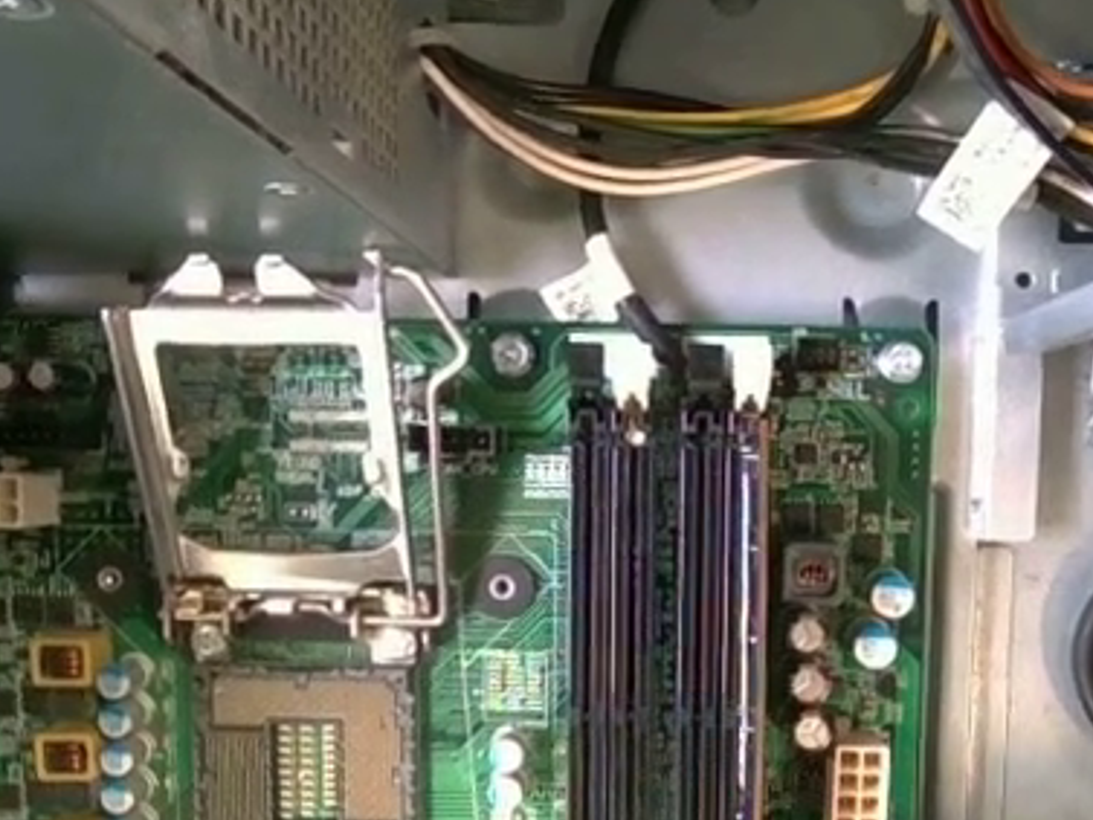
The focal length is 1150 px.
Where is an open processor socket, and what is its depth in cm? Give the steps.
Position in the image: (308, 772)
Opposite edges: (203, 774), (411, 778)
Apparent size = sqrt((411 - 203)**2 + (778 - 774)**2) = 208 px
Real size ~ 4.0 cm
Depth = focal length * real size / apparent size = 1150 * 4.0 / 208 = 22.1 cm
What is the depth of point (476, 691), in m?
0.220
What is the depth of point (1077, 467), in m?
0.231
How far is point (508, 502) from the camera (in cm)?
21.6
